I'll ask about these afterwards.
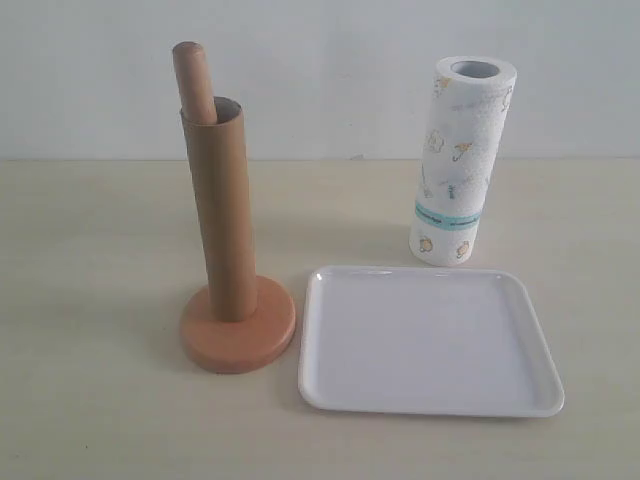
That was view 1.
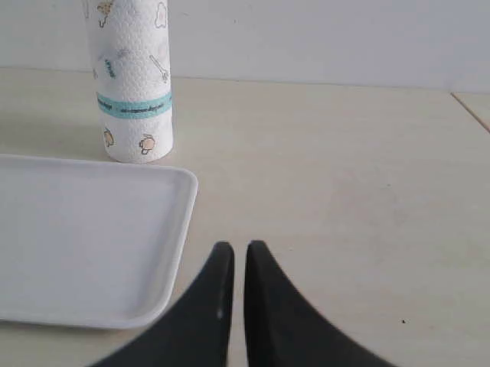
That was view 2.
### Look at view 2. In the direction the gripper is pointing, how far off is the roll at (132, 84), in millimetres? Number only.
299

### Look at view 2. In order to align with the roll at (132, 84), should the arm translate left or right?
left

